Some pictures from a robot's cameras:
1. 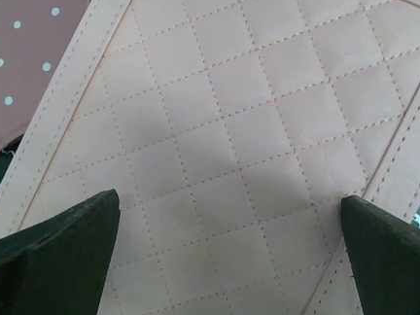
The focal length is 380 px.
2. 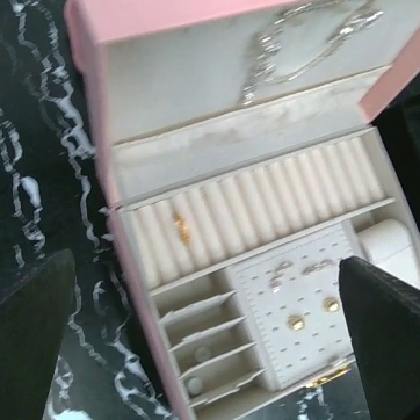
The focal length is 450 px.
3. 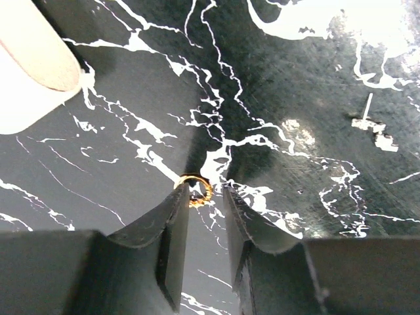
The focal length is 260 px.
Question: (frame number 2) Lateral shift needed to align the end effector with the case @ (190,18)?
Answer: It comes to 0.8 centimetres left.

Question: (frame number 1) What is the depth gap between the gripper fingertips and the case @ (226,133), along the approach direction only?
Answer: About 3.0 centimetres.

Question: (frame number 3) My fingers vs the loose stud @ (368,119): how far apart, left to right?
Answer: About 7.3 centimetres right.

